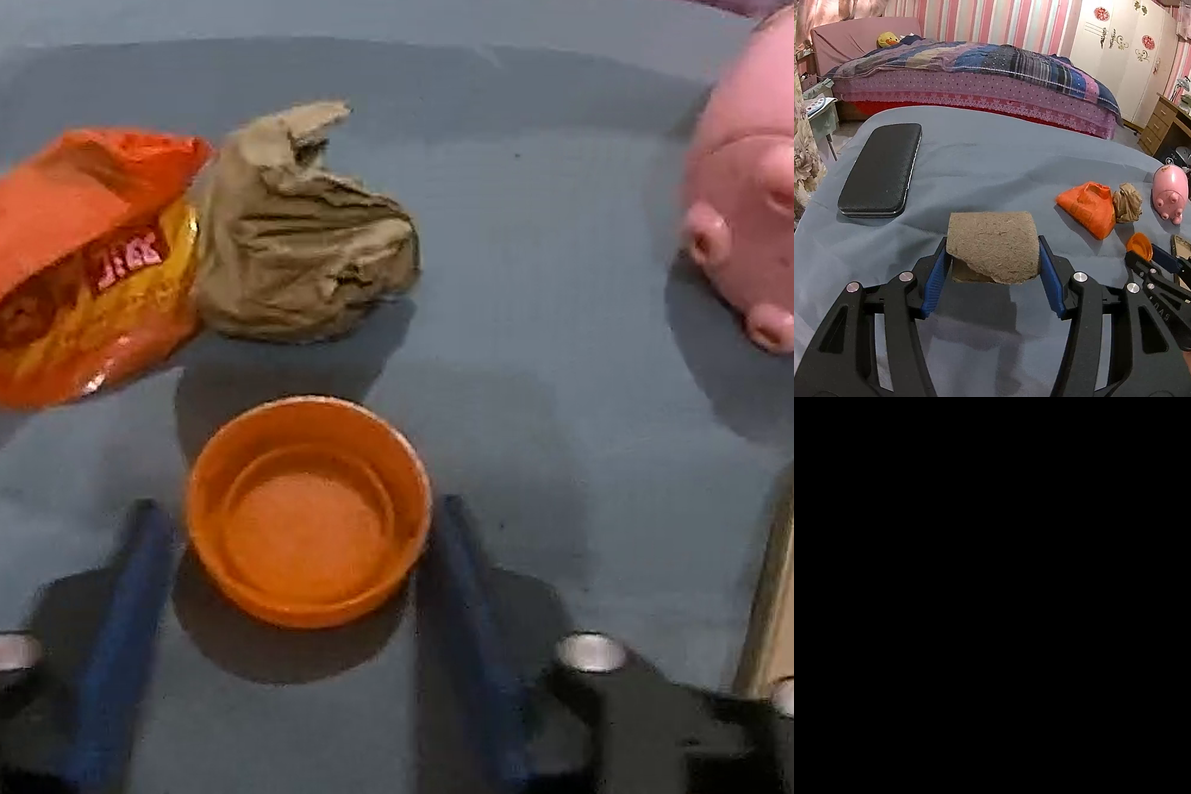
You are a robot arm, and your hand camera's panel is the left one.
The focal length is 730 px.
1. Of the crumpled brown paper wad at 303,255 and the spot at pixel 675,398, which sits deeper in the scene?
spot at pixel 675,398
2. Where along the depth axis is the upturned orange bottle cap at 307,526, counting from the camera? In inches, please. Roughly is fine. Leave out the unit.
5
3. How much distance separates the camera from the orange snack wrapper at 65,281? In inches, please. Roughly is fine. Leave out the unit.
6
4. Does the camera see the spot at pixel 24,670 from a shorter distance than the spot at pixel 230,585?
Yes.
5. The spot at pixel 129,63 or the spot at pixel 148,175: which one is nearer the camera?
spot at pixel 148,175
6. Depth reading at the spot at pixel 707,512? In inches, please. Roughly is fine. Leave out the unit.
5
